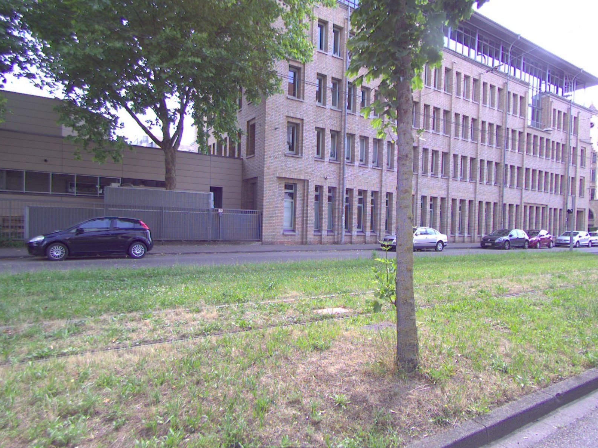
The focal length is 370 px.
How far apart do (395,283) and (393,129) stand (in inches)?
227

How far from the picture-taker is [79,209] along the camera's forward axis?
1642 centimetres

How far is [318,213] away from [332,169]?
2915 mm

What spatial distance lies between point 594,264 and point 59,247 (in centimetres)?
1886

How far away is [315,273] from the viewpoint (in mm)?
9758

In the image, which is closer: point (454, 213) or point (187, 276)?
point (187, 276)

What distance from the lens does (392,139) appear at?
132 inches

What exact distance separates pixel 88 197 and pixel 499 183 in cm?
3330

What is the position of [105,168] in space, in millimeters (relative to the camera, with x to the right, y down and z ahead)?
(-10380, -2883, 19602)

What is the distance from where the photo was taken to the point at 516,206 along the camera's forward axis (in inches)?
1434

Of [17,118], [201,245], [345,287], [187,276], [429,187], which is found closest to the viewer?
[345,287]

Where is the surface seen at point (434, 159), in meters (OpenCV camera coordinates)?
(10.87, -4.99, 29.78)

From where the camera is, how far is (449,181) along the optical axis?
1201 inches

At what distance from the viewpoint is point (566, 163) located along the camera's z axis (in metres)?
41.7

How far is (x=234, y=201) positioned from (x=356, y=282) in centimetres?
1634

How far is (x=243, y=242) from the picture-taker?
2018 centimetres

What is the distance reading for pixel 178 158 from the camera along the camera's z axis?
21.7 meters

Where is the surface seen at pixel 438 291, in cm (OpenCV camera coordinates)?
(291, 134, 769)

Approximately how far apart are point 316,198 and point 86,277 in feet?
55.6

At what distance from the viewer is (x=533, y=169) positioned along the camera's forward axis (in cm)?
3771

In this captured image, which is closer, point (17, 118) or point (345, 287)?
point (345, 287)

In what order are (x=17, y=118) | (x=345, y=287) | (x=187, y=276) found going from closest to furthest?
1. (x=345, y=287)
2. (x=187, y=276)
3. (x=17, y=118)
